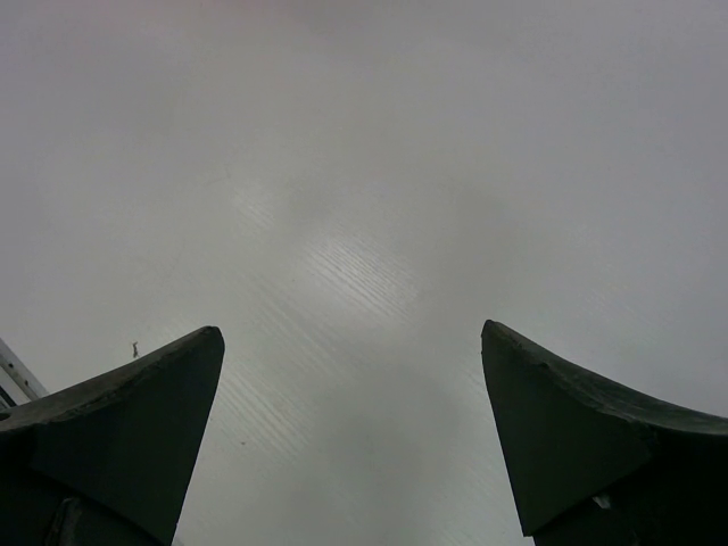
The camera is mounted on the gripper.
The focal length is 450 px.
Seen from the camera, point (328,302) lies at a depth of 0.33 m.
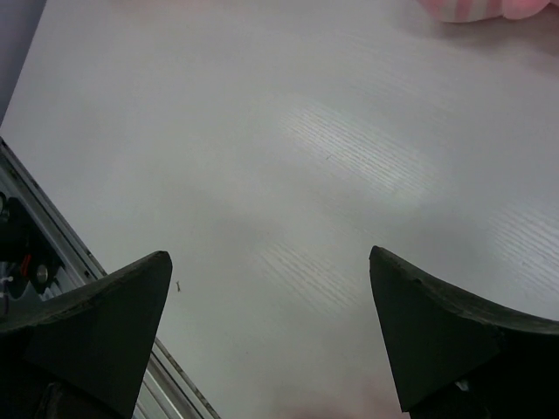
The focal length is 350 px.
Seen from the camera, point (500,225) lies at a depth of 0.25 m.
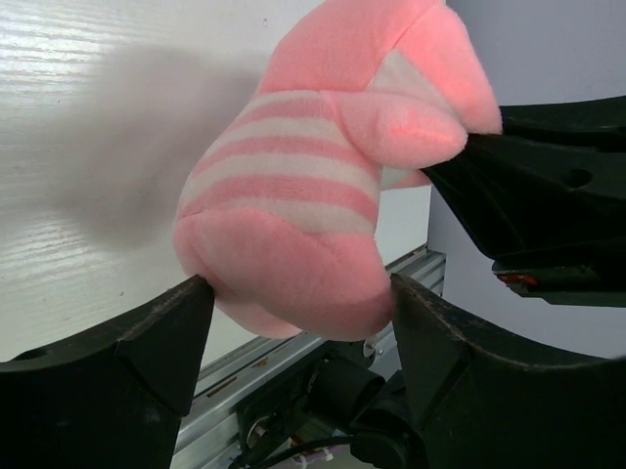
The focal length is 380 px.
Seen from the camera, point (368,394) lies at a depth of 0.34 m.
